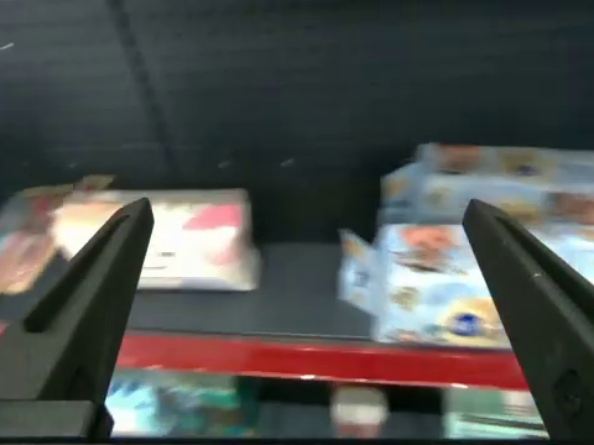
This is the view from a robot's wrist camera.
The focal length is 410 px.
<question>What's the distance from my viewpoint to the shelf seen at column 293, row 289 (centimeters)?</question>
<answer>45.4</answer>
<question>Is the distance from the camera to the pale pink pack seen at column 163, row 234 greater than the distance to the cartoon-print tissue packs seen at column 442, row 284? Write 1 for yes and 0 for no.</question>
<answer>1</answer>
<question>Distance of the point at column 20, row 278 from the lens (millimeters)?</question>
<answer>484</answer>
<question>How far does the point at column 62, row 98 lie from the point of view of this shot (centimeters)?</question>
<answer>58.5</answer>
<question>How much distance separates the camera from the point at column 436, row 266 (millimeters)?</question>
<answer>336</answer>
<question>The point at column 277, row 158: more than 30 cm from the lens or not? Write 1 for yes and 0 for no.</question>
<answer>1</answer>
